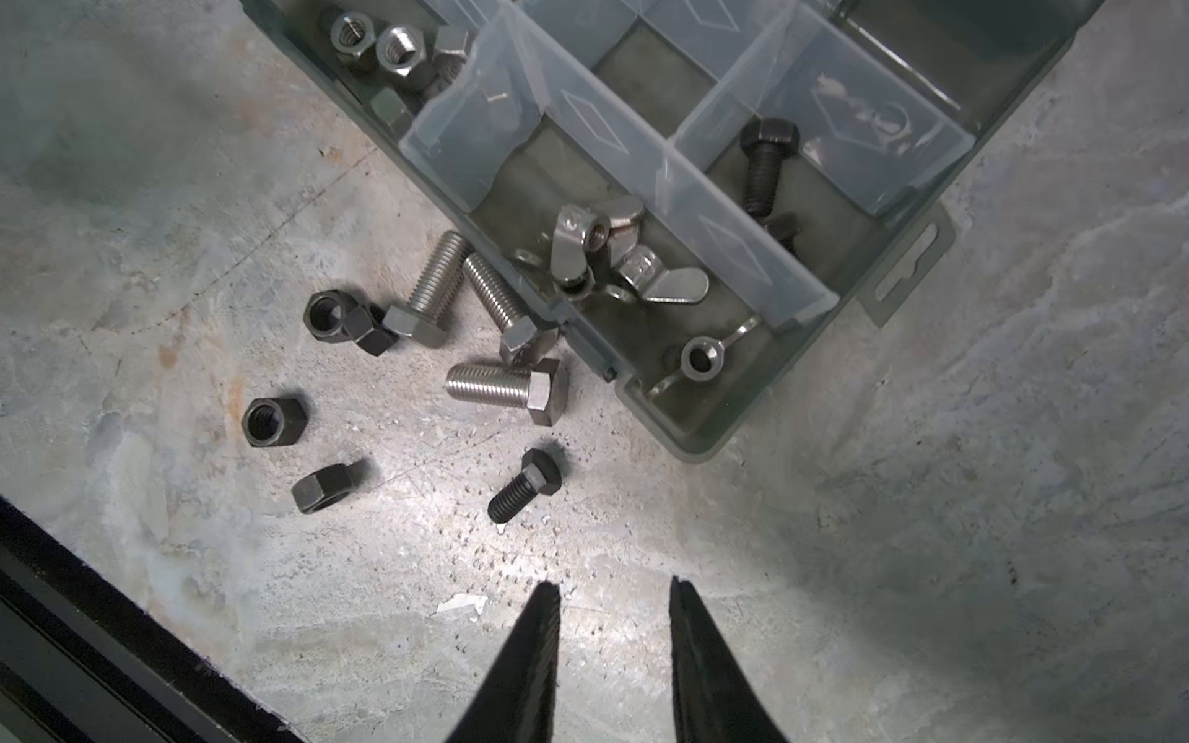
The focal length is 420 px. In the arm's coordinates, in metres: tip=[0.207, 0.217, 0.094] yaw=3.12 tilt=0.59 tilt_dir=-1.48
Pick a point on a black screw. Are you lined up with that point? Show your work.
Black screw: pixel (524, 485)
Going straight down, the gripper lands at: (619, 516)
Offset right in the image ≈ -0.039 m
Offset up in the image ≈ 0.014 m
Image right, in the arm's axes = (cos(yaw), sin(yaw)) = (cos(3.12), sin(3.12)) = (-1.000, 0.022)
Image up, in the arm's axes = (-sin(yaw), cos(yaw)) = (-0.022, -1.000)
Move = offset right × image right + offset up × image up = -0.039 × (-1.000, 0.022) + 0.014 × (-0.022, -1.000) = (0.039, -0.015) m
New position = tip + move = (0.207, 0.217) + (0.039, -0.015) = (0.246, 0.202) m
Length of the move = √(0.039² + (-0.015)²) = 0.042 m
Lined up (within 0.02 m)? 0.042 ≥ 0.02, so no
